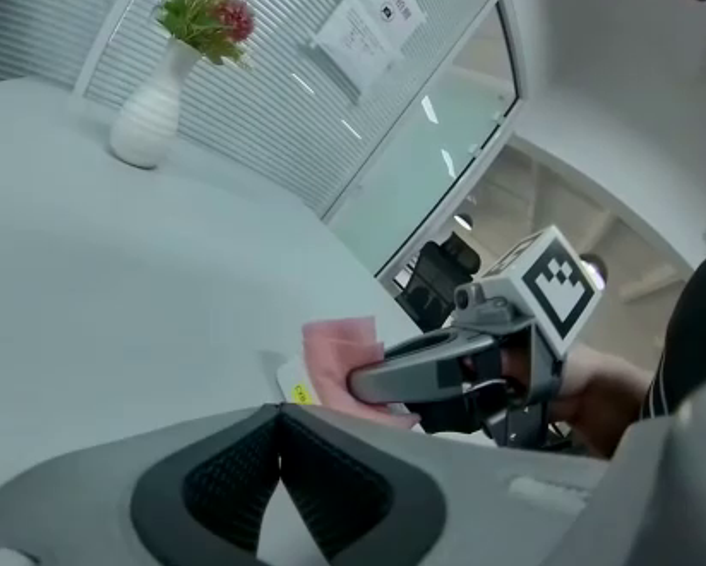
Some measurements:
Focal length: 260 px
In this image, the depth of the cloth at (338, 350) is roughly 191 mm.
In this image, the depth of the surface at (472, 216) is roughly 4408 mm.
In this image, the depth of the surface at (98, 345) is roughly 109 mm.
